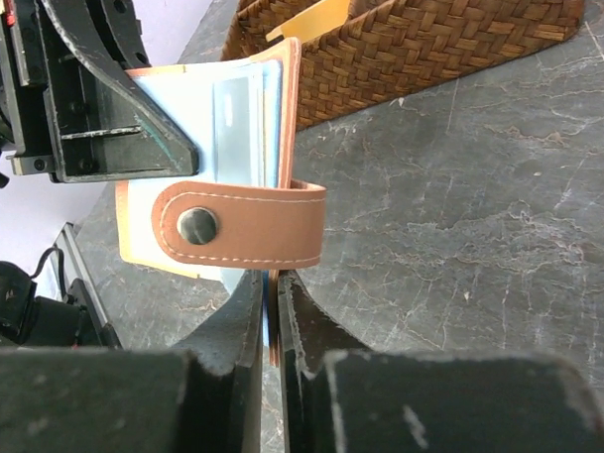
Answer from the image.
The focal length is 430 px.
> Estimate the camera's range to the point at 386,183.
0.303 m
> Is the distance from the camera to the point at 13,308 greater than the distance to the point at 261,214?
yes
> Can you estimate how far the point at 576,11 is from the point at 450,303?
0.178 m
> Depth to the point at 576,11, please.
0.247 m
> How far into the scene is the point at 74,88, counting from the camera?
0.214 m
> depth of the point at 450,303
0.239 m
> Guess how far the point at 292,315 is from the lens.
0.097 m
